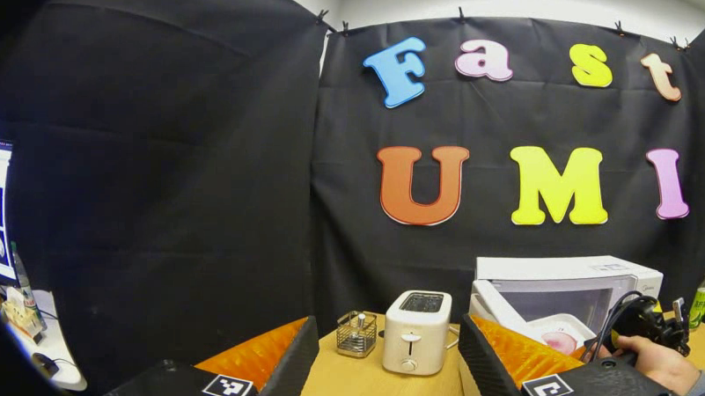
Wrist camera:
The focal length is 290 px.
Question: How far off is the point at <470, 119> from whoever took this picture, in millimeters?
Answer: 862 millimeters.

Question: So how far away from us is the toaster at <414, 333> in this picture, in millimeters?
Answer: 431 millimeters.

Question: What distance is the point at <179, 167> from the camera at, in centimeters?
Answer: 65 centimeters.

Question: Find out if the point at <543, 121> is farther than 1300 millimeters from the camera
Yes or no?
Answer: No.

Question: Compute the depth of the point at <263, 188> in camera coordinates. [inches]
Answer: 34 inches.

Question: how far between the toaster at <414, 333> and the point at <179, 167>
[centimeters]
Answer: 71 centimeters.

